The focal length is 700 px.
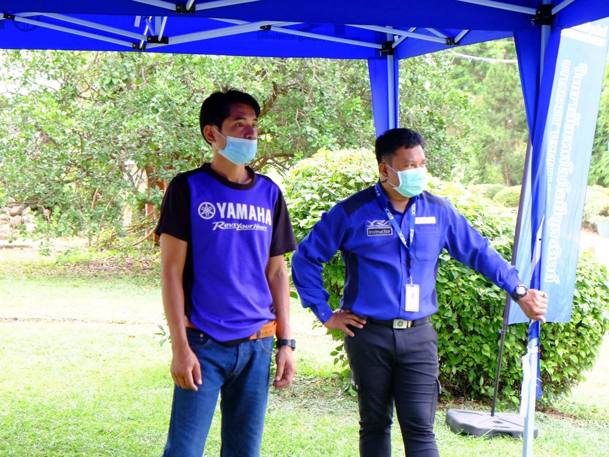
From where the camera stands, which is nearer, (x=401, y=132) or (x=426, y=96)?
(x=401, y=132)

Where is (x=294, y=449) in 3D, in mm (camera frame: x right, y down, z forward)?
(-64, 1437, 4551)

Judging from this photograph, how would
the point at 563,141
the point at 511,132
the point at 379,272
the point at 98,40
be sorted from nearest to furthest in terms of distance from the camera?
the point at 379,272 < the point at 563,141 < the point at 98,40 < the point at 511,132

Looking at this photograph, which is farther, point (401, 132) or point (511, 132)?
point (511, 132)

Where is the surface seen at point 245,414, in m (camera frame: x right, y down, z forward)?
(-0.21, 0.66, 2.48)

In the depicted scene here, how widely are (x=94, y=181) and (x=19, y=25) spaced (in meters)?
6.99

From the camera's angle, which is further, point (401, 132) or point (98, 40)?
point (98, 40)

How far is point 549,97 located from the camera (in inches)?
136

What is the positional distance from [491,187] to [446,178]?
16747 millimetres

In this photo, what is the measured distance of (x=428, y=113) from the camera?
1229cm

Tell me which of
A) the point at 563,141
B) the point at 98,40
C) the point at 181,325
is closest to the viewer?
the point at 181,325

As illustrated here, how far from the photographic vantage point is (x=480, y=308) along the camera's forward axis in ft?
17.0

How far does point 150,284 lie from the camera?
515 inches

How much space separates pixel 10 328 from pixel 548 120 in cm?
778

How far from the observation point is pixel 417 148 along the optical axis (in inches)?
123

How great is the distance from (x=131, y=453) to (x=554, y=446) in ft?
9.25

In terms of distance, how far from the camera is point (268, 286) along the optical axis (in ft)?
8.61

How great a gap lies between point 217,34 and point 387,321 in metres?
2.27

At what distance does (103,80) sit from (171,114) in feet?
3.62

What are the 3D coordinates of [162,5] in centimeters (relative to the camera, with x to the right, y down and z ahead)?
(-63, -100, 312)

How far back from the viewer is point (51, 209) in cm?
1221

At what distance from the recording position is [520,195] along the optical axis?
4.52 metres

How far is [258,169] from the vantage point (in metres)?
13.0
